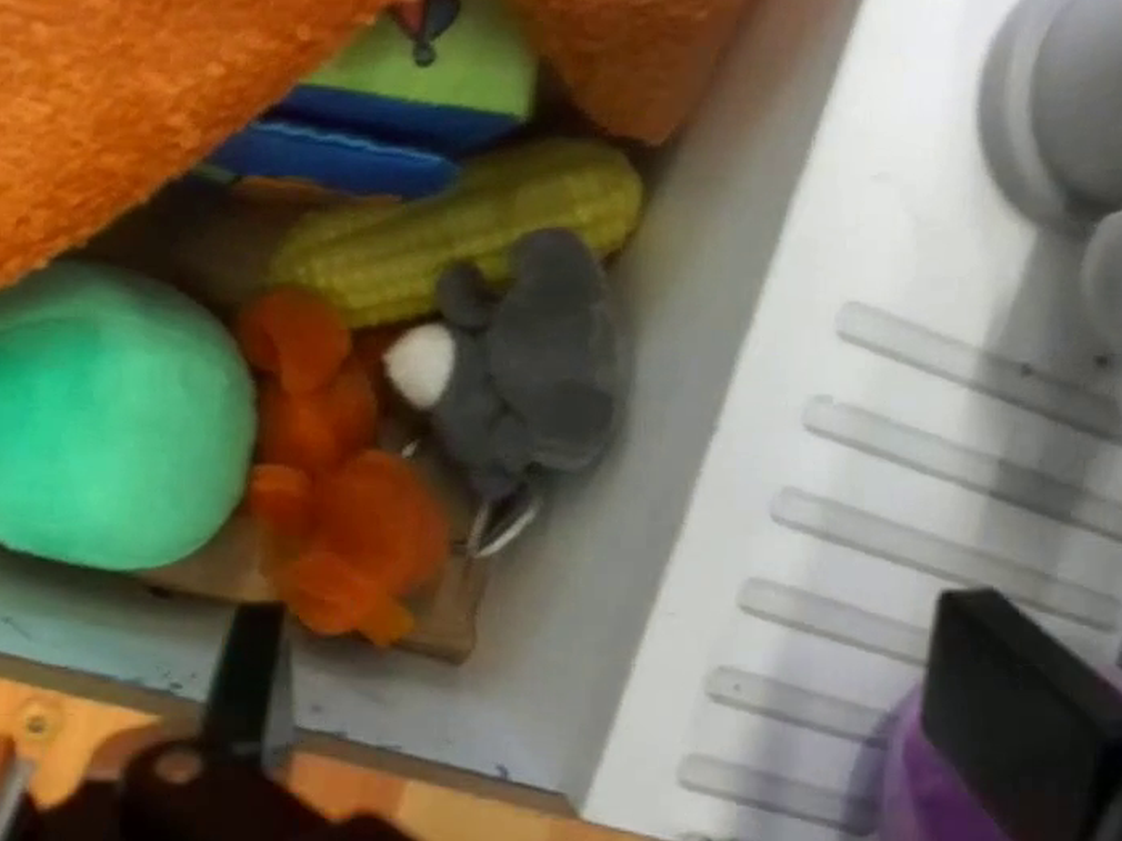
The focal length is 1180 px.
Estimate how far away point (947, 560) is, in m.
0.20
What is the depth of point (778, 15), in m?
0.21
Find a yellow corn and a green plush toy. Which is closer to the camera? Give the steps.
Yellow corn: pixel (367, 254), depth ≈ 26.2 cm
Green plush toy: pixel (95, 391), depth ≈ 22.8 cm
Depths: 22.8 < 26.2
Answer: green plush toy
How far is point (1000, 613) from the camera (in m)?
0.15
